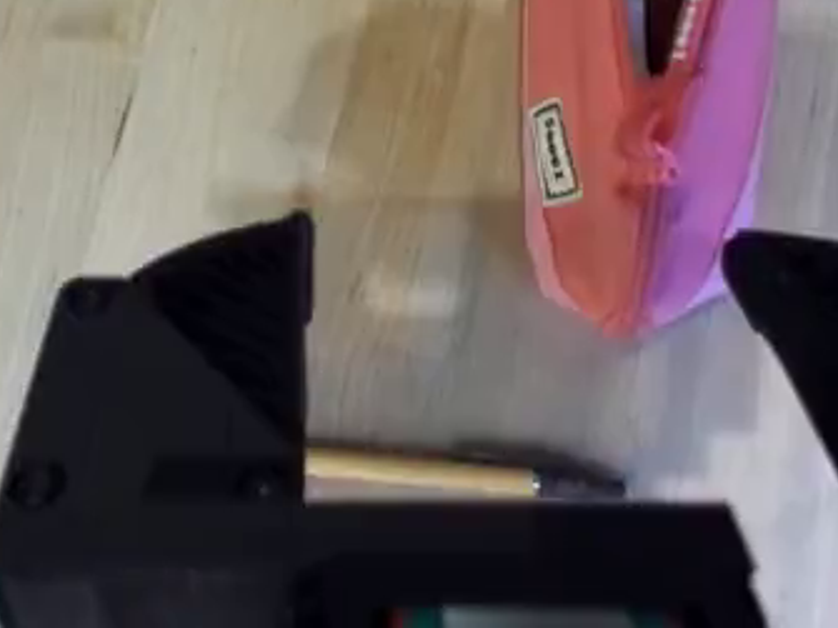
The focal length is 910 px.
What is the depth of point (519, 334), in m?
0.359
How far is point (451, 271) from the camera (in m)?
0.366
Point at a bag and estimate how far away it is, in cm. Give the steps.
Pixel: (649, 38)
Endpoints: (525, 28), (772, 34)
Size in the image = √((772 - 525)² + (34 - 28)²) = 247 px
Actual size ≈ 8.0 cm
Depth = focal length · actual size / size in the image = 910 · 8.0 / 247 = 29.5 cm
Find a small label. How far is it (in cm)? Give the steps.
Pixel: (554, 156)
Endpoints: (542, 104), (563, 202)
Size in the image = √((563 - 542)² + (202 - 104)²) = 100 px
Actual size ≈ 3.4 cm
Depth = focal length · actual size / size in the image = 910 · 3.4 / 100 = 30.9 cm
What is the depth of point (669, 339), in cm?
35.2
